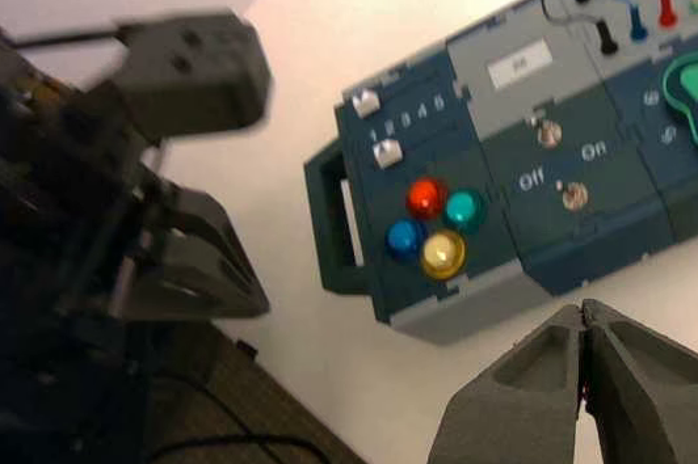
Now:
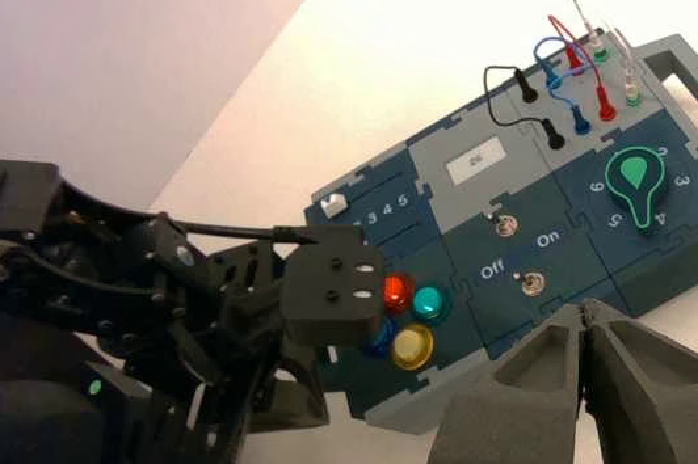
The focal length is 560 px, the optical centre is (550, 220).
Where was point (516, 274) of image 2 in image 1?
[557, 186]
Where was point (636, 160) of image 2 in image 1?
out of view
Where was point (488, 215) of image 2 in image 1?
[531, 122]
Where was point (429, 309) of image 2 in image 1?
[462, 217]
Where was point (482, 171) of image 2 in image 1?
[525, 75]
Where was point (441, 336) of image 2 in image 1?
[473, 244]
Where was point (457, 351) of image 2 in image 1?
[490, 261]
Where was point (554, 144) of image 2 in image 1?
[606, 51]
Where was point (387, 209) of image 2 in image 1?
[422, 110]
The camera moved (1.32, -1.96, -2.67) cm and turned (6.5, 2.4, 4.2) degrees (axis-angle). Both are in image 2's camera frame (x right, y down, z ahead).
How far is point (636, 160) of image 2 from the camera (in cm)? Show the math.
Match in image 1: out of view, so can't triangulate
Depth by eye ≈ 39.9 cm
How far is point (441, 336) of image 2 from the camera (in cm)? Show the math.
Match in image 1: (473, 244)
Lens distortion: small
Without the rotation = (473, 244) rotated by (-6.5, -2.4, -4.2) degrees = (452, 315)
Shift in y = 315 − 336 = -21 px
Pixels from centre = 315 − 220 = 95 px
Depth = (focal length × move down − pixels from centre × move ahead) / shift = (560 × (-1.96) − 95 × (-2.67)) / (-21) = (-1097.6 − (-253.65)) / (-21) = -843.95 / (-21) = 40.2 cm
